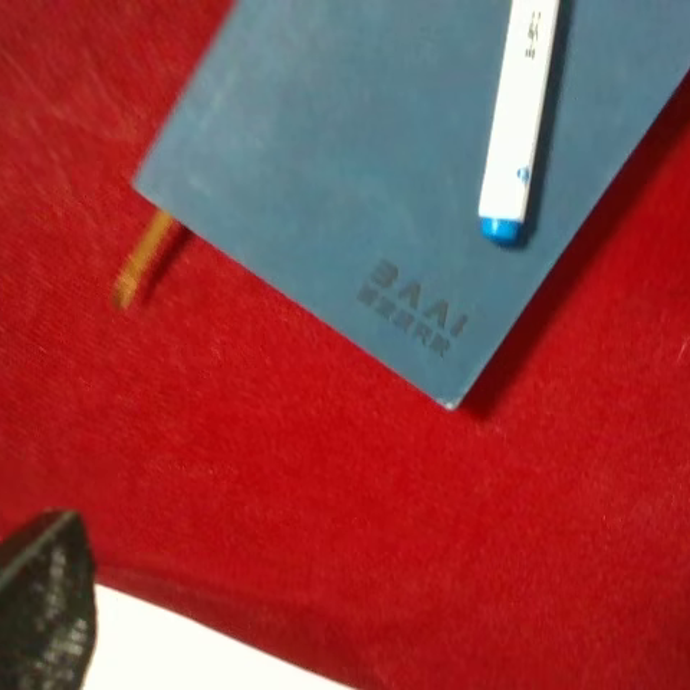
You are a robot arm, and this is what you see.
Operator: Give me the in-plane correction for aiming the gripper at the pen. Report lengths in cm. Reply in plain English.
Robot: Getting the TCP in line with the pen takes 3.9 centimeters to the right and 1.1 centimeters up.
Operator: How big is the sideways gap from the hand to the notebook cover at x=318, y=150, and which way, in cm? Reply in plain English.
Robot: Lining my fingers up with the notebook cover takes a sideways move of 3.1 centimeters to the left.
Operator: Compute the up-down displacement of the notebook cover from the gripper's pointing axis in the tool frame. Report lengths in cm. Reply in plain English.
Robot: To line the gripper up with the notebook cover in its own frame, it must move 1.8 centimeters up.
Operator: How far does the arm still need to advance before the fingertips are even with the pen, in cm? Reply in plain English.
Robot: The forward distance from the fingertips along the gripper's pointing direction to the pen is 20.8 centimeters.
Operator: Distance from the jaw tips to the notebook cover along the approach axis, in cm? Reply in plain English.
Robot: The fingertips would draw even with the notebook cover after a forward move of 23.7 centimeters.
